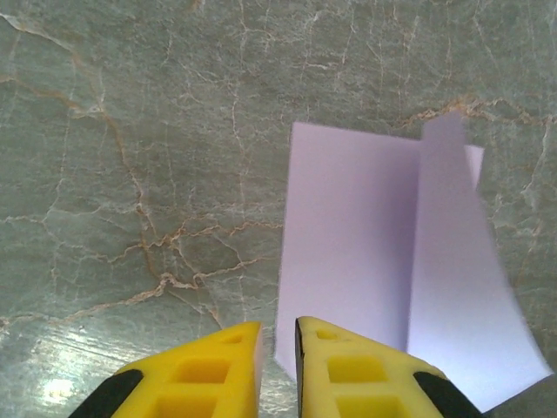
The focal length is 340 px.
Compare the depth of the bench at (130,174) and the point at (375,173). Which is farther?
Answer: The point at (375,173).
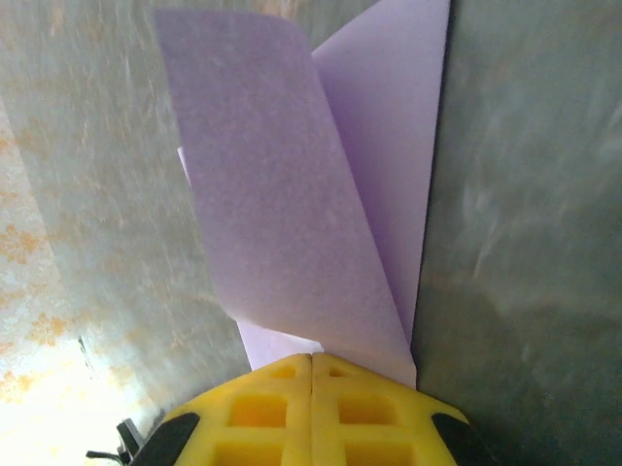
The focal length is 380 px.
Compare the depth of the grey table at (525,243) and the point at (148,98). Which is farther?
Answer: The point at (148,98).
